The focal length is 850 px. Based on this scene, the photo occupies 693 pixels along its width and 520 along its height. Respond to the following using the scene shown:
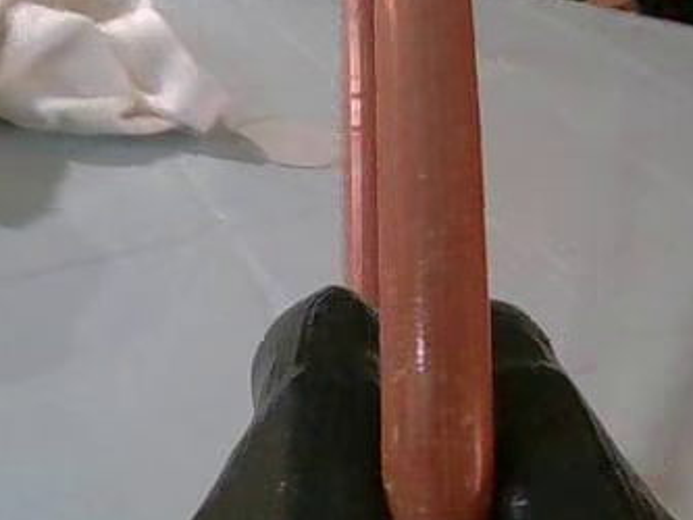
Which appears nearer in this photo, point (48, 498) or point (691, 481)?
point (48, 498)

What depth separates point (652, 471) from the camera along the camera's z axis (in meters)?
0.232

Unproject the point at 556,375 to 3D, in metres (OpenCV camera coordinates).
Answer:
(0.018, 0.010, 0.074)

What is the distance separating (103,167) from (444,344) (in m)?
0.271

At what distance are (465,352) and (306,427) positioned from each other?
0.013 meters

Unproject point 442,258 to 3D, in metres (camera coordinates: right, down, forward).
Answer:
(0.008, 0.000, 0.069)

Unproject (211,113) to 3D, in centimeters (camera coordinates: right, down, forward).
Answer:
(-5.5, -5.9, 34.6)

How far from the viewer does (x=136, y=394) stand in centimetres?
21.8

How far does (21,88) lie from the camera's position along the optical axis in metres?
0.304

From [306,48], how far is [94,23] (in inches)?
6.78

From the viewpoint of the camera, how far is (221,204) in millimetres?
309

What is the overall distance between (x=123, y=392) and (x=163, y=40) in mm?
173

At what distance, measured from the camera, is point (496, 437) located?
0.222 ft

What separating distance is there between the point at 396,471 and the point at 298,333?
0.022 metres

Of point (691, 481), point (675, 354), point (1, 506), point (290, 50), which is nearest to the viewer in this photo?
point (1, 506)

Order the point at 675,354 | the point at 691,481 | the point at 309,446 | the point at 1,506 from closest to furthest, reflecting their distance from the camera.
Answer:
1. the point at 309,446
2. the point at 1,506
3. the point at 691,481
4. the point at 675,354

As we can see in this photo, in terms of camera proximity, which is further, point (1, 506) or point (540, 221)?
point (540, 221)

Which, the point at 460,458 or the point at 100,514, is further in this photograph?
the point at 100,514

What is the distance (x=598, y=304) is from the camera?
30.2 cm

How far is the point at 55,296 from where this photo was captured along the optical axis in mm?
246

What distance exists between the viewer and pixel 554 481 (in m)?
0.061

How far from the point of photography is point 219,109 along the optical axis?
348mm
